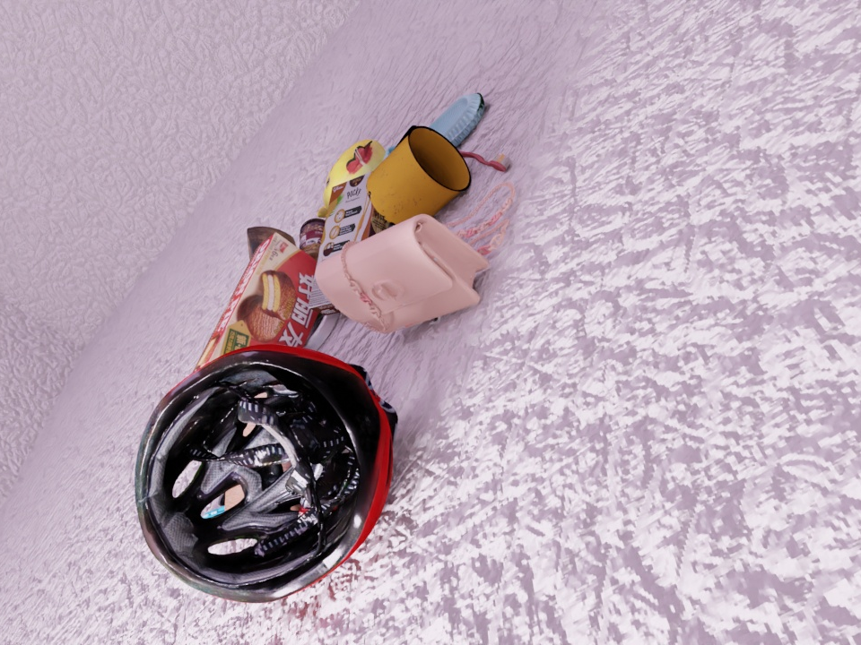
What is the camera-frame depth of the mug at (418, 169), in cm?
105.0
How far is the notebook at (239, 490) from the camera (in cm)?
94.4
